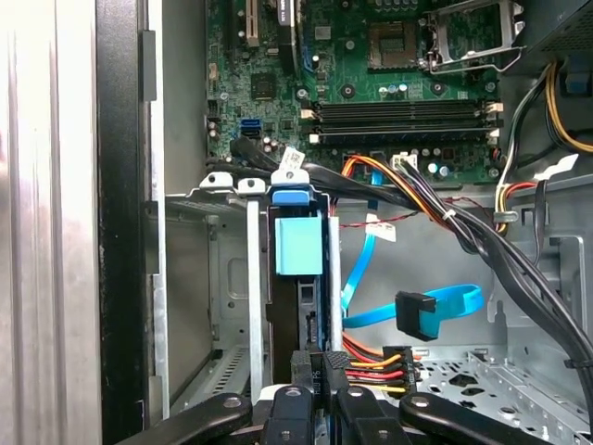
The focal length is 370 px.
**Which is farther out, point x=245, y=306 or point x=509, y=222? Reply in plain English.**
Of point x=245, y=306 and point x=509, y=222, the one farther from the camera is point x=245, y=306.

**Camera distance of point x=168, y=168? Reply in plain English.**
The distance between the lens and point x=168, y=168 is 8.9 in.

**From where this photo was taken, how far away is point x=333, y=361? Reply in plain English.**
The camera is separated from point x=333, y=361 by 5.8 in.

**Estimate the depth separation of point x=81, y=303 relative to point x=400, y=211. Reply in plain English.**
Measured from the camera, point x=81, y=303 sits behind point x=400, y=211 by 2.6 in.

